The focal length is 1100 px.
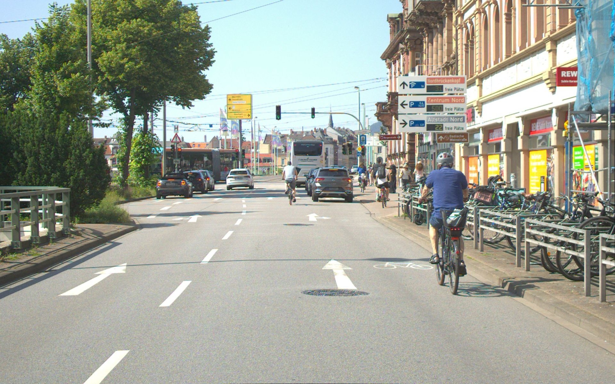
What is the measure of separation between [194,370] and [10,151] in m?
23.2

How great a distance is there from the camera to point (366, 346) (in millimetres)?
9736

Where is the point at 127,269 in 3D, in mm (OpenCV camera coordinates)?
(-2898, 1321, 17908)

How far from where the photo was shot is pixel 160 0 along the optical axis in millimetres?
56848

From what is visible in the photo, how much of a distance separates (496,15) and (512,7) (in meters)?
3.48

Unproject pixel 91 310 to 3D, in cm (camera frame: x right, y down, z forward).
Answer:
(-250, 142, 1279)

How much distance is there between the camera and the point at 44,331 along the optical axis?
11.3 metres

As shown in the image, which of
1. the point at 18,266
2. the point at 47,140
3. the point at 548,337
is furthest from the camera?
the point at 47,140

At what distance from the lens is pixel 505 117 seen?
132 ft

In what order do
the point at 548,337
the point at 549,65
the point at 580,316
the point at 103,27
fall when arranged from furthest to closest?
the point at 103,27 > the point at 549,65 > the point at 580,316 > the point at 548,337

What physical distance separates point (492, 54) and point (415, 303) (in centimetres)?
3204

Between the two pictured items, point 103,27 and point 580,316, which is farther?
point 103,27

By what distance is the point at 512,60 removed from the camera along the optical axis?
39204mm

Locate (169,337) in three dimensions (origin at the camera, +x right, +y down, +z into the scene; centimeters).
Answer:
(-130, 142, 1046)

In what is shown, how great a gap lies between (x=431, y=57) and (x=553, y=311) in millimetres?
54628

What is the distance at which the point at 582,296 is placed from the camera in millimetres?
12667

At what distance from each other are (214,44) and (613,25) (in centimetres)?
4088

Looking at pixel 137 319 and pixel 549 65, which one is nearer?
pixel 137 319

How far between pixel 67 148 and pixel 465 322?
20.9 metres

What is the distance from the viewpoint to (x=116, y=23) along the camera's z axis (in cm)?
5844

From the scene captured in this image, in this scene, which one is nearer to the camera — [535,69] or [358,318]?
[358,318]

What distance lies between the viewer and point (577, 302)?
12.2 m

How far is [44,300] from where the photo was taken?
1407cm
